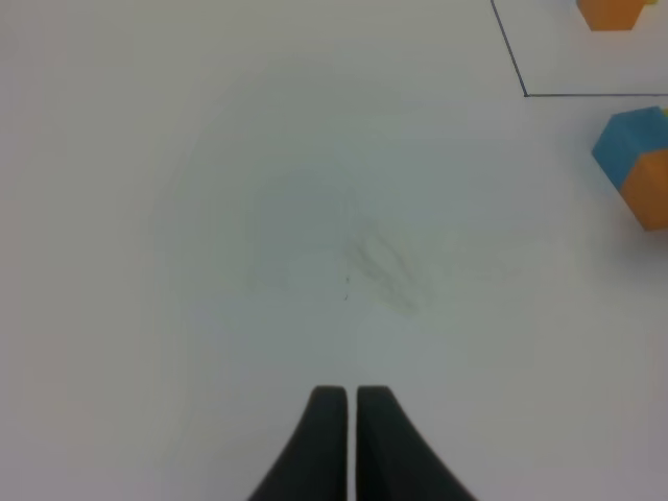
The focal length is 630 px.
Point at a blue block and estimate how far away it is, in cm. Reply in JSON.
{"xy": [637, 133], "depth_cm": 44.3}
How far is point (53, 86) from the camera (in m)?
0.49
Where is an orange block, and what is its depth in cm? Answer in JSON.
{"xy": [643, 190], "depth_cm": 43.6}
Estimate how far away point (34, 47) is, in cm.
51.2
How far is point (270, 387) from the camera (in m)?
0.35
